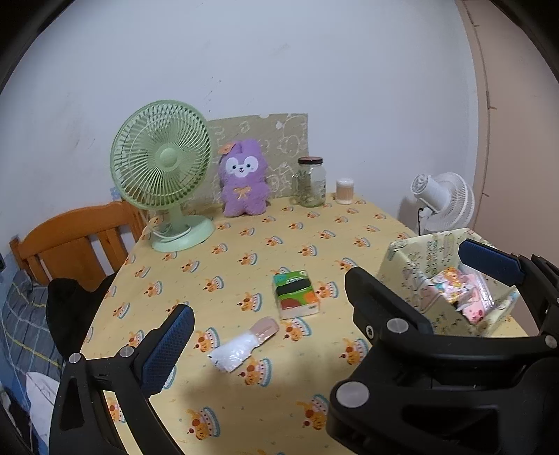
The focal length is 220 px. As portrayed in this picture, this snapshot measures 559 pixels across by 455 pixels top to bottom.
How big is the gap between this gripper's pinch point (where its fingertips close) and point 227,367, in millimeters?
137

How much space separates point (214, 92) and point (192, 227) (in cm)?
40.6

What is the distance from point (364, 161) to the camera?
2.340 feet

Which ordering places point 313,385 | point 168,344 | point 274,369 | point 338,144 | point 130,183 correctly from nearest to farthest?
point 168,344, point 313,385, point 274,369, point 130,183, point 338,144

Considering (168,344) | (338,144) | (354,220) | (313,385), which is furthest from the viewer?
(338,144)

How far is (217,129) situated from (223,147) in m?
0.061

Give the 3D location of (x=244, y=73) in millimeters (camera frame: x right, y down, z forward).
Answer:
(-111, -511, 486)

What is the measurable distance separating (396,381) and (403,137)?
3.034ft

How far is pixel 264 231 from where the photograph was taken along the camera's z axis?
1.667ft

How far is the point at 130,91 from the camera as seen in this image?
1.329 ft

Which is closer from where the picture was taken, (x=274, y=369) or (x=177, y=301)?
(x=274, y=369)

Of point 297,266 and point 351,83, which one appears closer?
point 297,266

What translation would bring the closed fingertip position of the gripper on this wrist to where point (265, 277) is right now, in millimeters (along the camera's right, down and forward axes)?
(-28, 20, 230)

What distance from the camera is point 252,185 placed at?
0.563m

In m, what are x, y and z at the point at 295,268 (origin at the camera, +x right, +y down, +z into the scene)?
(0.023, 0.041, 0.376)

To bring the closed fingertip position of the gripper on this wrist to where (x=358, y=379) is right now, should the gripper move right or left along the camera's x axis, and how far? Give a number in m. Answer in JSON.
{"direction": "right", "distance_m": 0.018}

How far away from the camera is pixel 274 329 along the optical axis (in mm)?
249

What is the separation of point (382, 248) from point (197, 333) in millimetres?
374

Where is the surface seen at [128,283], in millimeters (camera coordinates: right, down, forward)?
(-309, 78, 349)

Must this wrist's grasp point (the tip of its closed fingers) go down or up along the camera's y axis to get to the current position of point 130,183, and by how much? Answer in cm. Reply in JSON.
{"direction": "up", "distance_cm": 14.6}

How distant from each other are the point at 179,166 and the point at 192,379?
35.1cm

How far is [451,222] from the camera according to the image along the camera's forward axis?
2.009 ft

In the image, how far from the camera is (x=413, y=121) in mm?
663

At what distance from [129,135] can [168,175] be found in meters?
0.113

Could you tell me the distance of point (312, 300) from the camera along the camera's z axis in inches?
10.85

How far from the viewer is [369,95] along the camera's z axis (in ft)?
1.932

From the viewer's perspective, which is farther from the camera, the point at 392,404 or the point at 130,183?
the point at 130,183
